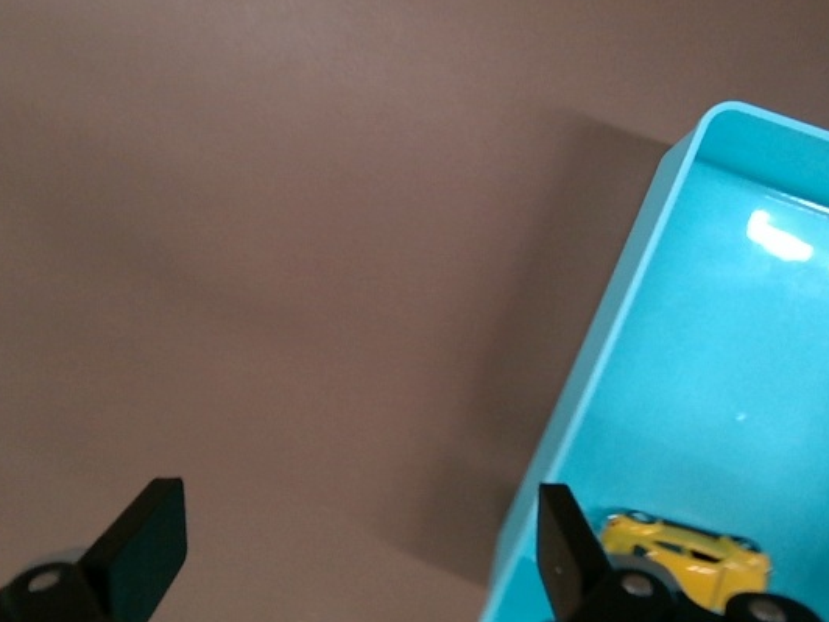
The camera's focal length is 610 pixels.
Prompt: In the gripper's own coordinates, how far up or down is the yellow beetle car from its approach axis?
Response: Down: 14.2 cm

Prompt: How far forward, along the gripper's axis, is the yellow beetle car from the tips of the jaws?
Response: 18.7 cm

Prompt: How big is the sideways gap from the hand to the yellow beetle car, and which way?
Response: Right: 20.4 cm

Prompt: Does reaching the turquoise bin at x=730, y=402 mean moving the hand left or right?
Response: Right

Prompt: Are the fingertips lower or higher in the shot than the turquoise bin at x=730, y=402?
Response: Lower

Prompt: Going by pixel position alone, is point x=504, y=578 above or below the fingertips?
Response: Below

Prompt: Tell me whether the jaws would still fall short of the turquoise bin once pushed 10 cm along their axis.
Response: Yes

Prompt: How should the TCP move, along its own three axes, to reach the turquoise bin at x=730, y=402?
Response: Right: 22.4 cm, down: 4.8 cm, forward: 21.9 cm

